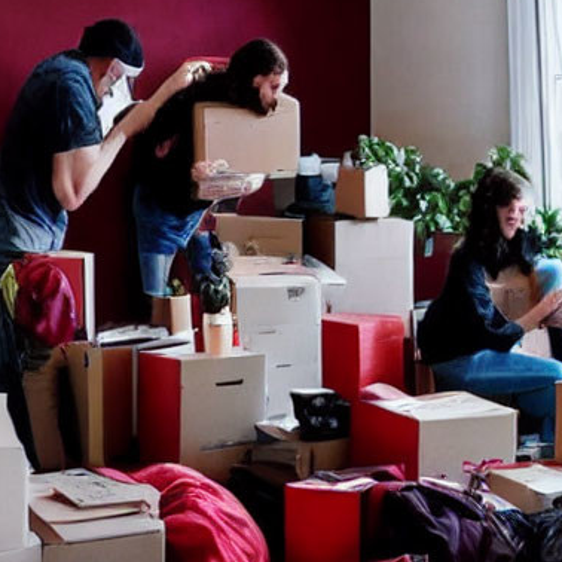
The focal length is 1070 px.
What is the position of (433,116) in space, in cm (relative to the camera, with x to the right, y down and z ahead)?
(77, -83, 532)

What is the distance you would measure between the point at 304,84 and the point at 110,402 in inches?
94.6

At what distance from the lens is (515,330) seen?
364 centimetres

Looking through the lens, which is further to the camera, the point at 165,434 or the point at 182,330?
the point at 182,330

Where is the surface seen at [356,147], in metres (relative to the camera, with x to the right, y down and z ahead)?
(0.39, -0.68, 5.46)

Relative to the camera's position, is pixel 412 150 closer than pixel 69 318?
No

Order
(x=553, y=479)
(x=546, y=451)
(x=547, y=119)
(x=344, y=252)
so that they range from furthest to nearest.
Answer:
(x=547, y=119)
(x=344, y=252)
(x=546, y=451)
(x=553, y=479)

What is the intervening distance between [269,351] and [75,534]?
1434mm

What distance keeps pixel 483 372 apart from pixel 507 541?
1132mm

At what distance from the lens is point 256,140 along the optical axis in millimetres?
3719

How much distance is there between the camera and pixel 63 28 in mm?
4078

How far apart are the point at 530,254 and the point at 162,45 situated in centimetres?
176

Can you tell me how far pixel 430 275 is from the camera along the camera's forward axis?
5.40 metres

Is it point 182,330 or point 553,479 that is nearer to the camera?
point 553,479

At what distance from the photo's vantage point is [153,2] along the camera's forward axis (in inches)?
173

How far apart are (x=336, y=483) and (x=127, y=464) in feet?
2.82

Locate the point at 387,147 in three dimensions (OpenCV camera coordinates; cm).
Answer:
(44, -55, 439)

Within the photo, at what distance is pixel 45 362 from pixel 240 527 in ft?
3.27

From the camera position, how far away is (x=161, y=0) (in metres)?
4.43

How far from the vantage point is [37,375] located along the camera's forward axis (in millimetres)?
3272

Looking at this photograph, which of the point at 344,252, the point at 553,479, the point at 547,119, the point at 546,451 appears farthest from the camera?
the point at 547,119

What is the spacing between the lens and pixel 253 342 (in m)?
3.60

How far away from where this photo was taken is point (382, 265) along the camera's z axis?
4.24 metres
